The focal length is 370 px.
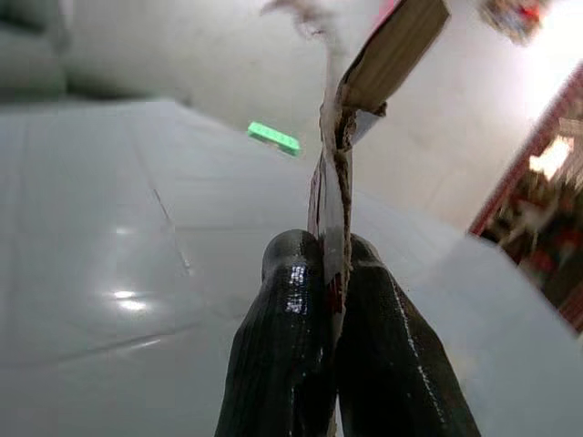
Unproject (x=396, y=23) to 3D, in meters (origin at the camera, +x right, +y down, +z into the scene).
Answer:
(0.019, -0.036, 0.068)

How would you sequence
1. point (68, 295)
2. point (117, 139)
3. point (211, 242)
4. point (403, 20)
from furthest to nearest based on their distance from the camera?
1. point (117, 139)
2. point (211, 242)
3. point (68, 295)
4. point (403, 20)

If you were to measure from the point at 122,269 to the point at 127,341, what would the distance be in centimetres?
6.5

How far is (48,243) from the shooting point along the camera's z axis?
0.777 feet

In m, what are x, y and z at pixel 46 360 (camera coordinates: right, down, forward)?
(-0.113, 0.064, 0.168)

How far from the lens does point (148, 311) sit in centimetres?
22.1

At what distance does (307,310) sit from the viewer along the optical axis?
64 millimetres

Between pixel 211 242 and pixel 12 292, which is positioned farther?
pixel 211 242

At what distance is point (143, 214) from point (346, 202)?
28.7 cm

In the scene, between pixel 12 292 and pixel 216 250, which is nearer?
pixel 12 292

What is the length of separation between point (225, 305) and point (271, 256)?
0.599ft

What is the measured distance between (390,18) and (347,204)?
0.035m

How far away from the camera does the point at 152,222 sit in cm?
31.3

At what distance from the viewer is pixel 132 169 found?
0.394 meters

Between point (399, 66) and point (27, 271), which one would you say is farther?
point (27, 271)

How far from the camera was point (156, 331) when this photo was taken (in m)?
0.210

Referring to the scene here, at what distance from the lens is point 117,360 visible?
184 millimetres

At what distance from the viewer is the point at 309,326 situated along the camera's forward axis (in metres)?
0.062

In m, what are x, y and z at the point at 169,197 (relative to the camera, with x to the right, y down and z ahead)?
(-0.125, -0.023, 0.370)

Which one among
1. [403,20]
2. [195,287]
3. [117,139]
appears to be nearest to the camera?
[403,20]

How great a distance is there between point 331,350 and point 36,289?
20.2cm

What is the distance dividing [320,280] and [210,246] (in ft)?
0.841

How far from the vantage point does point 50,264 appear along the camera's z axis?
0.726 ft
